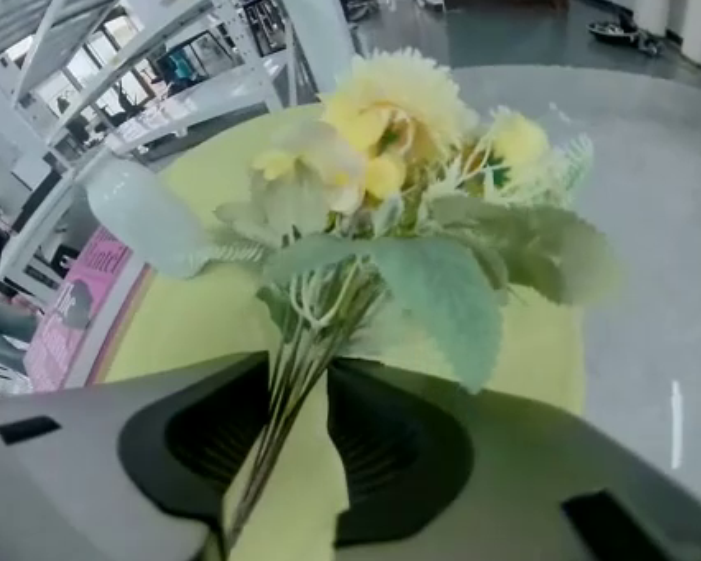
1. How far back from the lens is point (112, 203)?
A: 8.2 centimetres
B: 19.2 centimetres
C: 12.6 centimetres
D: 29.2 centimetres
C
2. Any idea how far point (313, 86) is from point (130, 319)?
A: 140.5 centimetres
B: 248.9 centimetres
A
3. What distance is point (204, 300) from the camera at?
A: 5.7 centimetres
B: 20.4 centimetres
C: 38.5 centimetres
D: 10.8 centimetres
B
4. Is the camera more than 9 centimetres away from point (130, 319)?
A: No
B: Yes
B
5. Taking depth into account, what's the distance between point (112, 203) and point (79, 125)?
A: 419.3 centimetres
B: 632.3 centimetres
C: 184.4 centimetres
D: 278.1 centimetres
B
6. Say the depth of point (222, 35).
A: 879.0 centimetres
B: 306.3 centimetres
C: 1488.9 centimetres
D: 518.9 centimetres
B
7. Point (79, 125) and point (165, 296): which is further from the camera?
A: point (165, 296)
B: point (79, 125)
B
